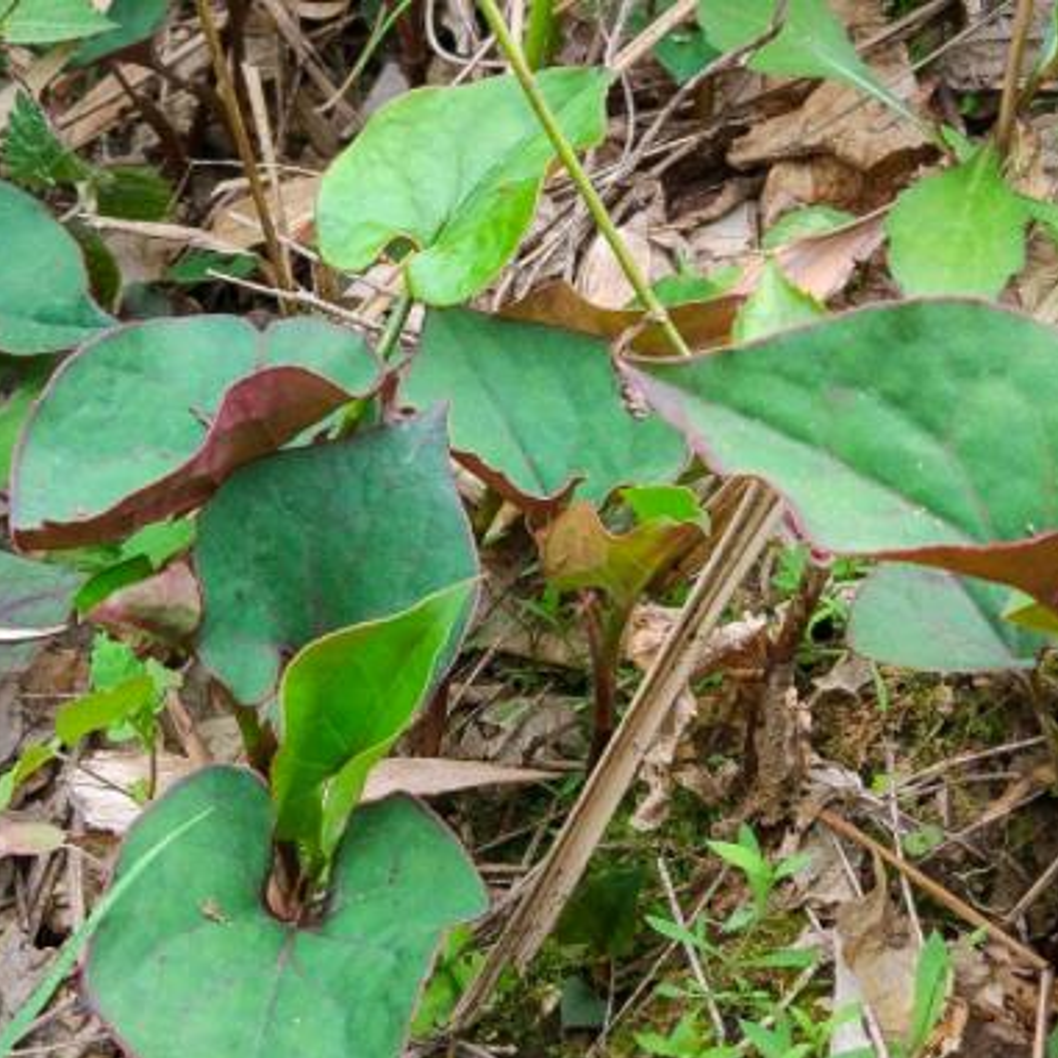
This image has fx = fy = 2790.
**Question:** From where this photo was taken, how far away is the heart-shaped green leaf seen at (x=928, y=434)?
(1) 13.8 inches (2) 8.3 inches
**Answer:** 1

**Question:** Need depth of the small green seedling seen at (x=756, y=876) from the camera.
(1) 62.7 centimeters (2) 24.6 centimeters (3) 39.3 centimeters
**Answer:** 3

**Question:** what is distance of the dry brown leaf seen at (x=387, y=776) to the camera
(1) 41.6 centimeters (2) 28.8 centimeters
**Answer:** 1

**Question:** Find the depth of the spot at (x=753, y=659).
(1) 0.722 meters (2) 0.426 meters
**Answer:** 2

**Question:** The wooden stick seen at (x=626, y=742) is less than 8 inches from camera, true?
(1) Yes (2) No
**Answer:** 2

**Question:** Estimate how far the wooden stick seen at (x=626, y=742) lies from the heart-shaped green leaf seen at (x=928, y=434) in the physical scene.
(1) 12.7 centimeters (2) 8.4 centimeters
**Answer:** 2

